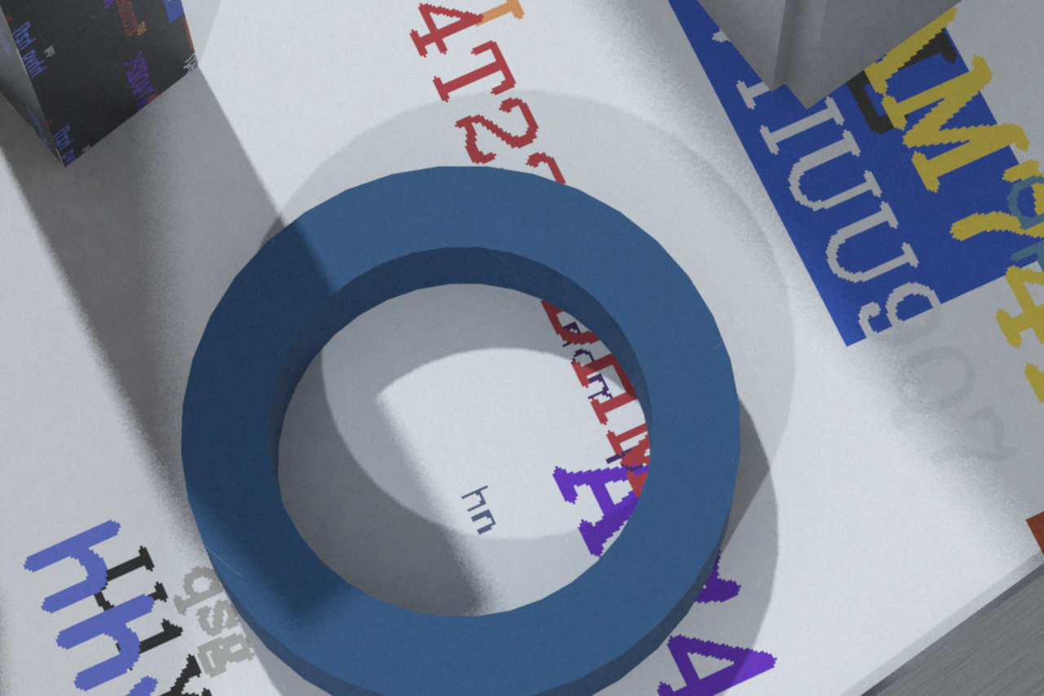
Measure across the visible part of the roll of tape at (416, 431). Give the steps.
True size ≈ 11.0 cm
Opposite edges: (182, 431), (739, 431)
Apparent size = 739 - 182 = 557 px
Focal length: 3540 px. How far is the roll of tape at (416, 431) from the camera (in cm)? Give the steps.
Depth = focal length · true size / apparent size = 3540 · 11.0 / 557 = 69.9 cm
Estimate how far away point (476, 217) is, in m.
0.712
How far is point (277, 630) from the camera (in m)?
0.687
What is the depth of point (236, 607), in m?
0.707
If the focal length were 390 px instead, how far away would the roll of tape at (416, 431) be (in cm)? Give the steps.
Depth = focal length · true size / apparent size = 390 · 11.0 / 557 = 7.7 cm
